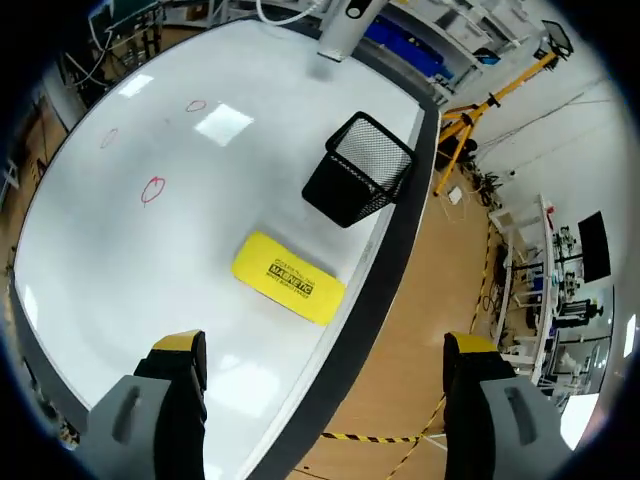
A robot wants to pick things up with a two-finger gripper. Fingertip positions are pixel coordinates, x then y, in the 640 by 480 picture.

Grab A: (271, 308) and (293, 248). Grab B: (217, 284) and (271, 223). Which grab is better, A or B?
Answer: A

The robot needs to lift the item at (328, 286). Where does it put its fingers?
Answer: [[270, 310], [302, 253]]

